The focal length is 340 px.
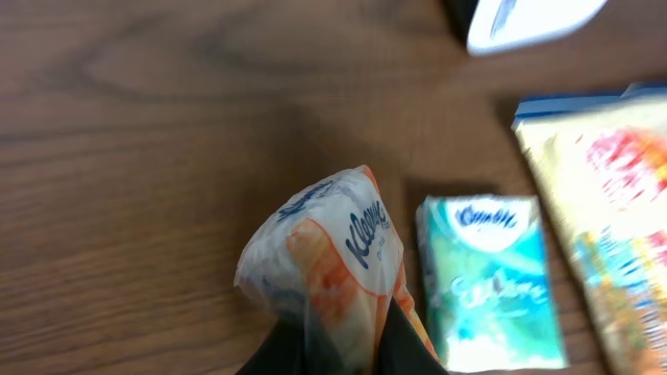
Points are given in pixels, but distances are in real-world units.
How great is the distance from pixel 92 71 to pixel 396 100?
0.184m

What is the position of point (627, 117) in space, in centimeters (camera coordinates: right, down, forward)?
(14.4, -3.5, 16.6)

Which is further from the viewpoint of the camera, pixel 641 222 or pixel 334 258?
pixel 641 222

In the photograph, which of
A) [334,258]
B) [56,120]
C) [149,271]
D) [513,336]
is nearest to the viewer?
[334,258]

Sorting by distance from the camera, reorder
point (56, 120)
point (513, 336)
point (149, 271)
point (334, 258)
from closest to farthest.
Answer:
point (334, 258) → point (513, 336) → point (149, 271) → point (56, 120)

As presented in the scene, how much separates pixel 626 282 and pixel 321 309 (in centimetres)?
15.3

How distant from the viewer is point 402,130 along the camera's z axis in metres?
0.194

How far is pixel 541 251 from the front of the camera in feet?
0.488

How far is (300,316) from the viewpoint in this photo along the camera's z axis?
0.237 feet

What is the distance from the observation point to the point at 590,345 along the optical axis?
0.163 meters

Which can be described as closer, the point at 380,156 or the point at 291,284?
the point at 291,284

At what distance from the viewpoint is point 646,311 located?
142 millimetres

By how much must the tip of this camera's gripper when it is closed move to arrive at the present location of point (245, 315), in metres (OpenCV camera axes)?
(-0.043, 0.028, 0.069)

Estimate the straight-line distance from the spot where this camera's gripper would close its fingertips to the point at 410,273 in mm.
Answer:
85

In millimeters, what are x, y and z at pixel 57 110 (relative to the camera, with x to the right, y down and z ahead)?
(-161, -45, 194)

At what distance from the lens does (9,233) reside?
174mm

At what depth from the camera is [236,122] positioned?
19.4 centimetres

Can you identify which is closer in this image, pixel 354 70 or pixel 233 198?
pixel 233 198

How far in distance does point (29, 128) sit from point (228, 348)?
0.168 metres

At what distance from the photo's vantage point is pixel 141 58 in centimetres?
20.5

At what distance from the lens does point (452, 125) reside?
196 mm

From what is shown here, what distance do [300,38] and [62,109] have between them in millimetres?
146

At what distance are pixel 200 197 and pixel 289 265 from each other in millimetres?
125

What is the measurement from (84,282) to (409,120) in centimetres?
19.1

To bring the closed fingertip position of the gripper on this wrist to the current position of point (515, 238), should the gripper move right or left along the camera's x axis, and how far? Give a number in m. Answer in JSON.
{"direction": "right", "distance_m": 0.080}

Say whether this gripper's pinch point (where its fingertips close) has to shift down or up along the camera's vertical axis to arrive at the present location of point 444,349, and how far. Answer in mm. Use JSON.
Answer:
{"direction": "down", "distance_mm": 30}

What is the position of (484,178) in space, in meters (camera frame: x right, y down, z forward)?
(0.082, -0.005, 0.187)
